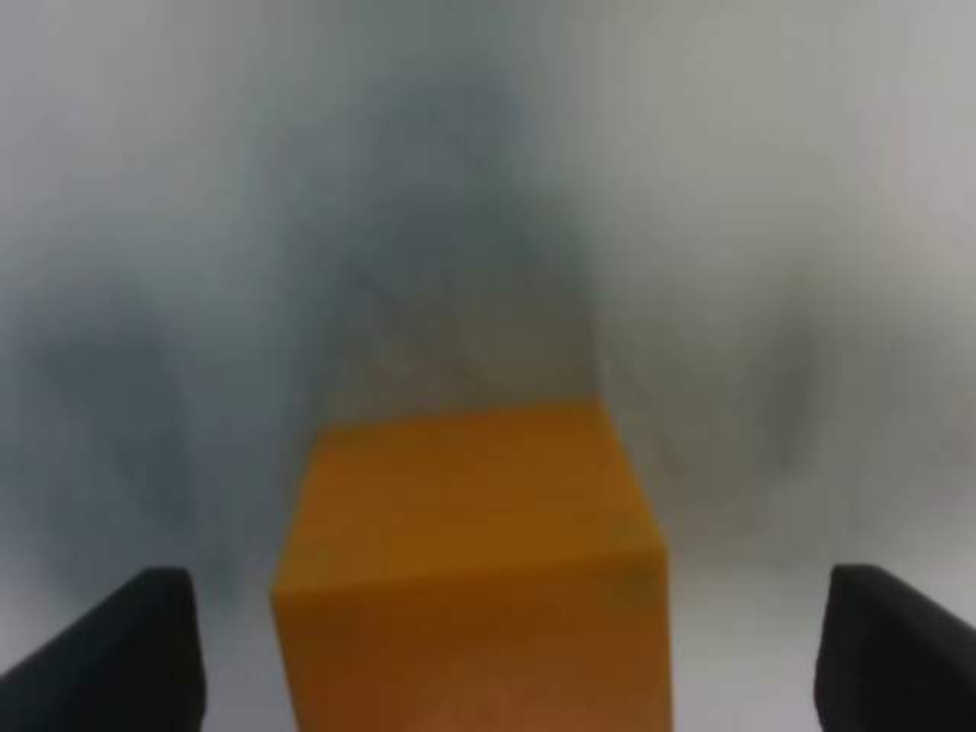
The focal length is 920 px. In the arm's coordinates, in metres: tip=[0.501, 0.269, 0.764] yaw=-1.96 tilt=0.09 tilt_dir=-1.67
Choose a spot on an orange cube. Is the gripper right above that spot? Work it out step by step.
Orange cube: at (475, 534)
Going straight down, the gripper lands at: (521, 597)
Offset right in the image: about -0.006 m
Offset up in the image: about 0.016 m
Image right, in the arm's axes = (cos(yaw), sin(yaw)) = (cos(-1.96), sin(-1.96)) = (-0.379, -0.925)
Image up, in the arm's axes = (-sin(yaw), cos(yaw)) = (0.925, -0.379)
Move = offset right * image right + offset up * image up = -0.006 * (-0.379, -0.925) + 0.016 * (0.925, -0.379) = (0.017, -0.001) m
New position = tip + move = (0.501, 0.269) + (0.017, -0.001) = (0.518, 0.268) m
Length of the move = sqrt(0.017^2 + (-0.001)^2) = 0.017 m
Lined up (within 0.02 m)? 0.017 < 0.02, so yes
